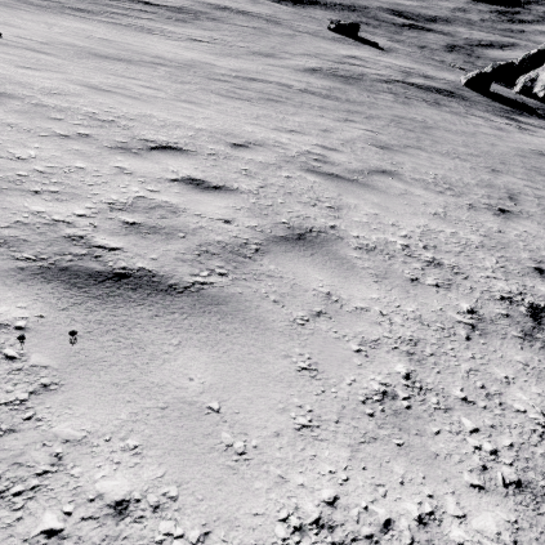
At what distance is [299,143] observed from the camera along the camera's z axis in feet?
23.5

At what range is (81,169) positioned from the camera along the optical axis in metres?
3.46

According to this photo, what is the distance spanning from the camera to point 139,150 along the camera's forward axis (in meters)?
4.36

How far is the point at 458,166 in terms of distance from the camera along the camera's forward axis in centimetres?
980

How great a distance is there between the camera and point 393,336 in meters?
2.69

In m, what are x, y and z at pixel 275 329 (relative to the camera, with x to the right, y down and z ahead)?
(0.01, 0.32, 2.34)

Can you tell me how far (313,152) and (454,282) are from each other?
382 centimetres

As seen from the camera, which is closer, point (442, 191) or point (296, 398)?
point (296, 398)

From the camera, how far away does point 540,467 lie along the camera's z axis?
6.78 feet

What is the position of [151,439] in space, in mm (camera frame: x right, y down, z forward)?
(-433, 596, 1468)

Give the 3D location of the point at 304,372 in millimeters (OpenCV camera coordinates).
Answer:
(160, 504, 2085)

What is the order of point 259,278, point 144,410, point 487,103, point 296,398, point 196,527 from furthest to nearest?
point 487,103 > point 259,278 > point 296,398 > point 144,410 > point 196,527

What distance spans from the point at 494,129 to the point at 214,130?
1550cm

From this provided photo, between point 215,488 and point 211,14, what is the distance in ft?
121

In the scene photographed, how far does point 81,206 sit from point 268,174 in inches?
101

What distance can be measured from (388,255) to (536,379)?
1.53 meters

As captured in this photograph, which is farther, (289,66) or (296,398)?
(289,66)

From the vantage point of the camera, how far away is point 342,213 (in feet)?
14.8

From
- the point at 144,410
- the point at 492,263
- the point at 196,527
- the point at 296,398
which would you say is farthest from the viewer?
the point at 492,263

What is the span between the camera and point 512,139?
52.8ft

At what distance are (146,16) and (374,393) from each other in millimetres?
29510

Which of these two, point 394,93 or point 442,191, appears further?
point 394,93

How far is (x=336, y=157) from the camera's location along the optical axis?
7.03m
